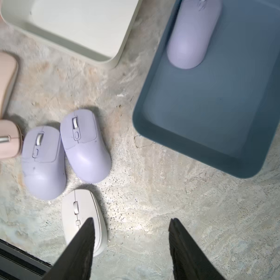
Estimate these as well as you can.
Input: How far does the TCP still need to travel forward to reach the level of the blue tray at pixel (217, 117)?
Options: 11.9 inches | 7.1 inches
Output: 7.1 inches
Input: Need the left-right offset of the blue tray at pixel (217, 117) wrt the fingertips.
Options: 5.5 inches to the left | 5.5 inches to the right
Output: 5.5 inches to the right
